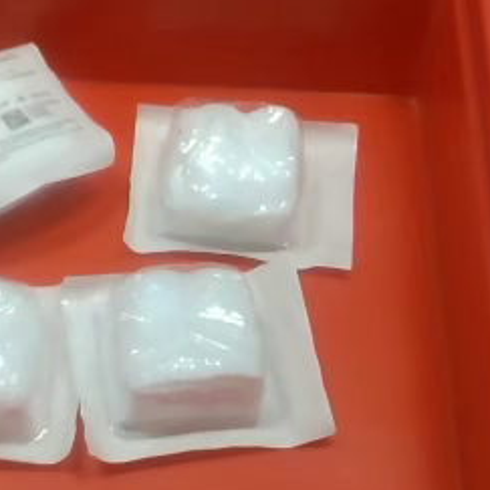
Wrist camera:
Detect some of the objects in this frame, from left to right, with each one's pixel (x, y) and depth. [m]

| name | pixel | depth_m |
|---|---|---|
| white gauze pack | [166, 361] | 0.394 |
| white gauze pack | [269, 184] | 0.444 |

